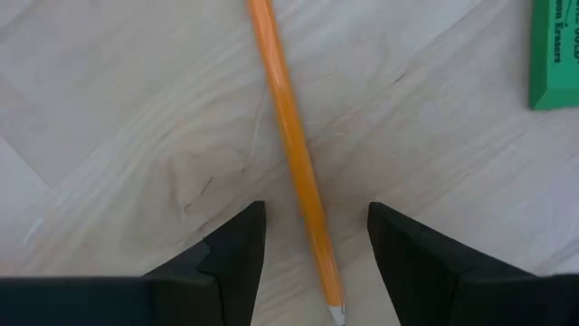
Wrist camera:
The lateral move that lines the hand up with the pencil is 0.3 centimetres left.
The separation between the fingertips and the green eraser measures 8.4 centimetres.
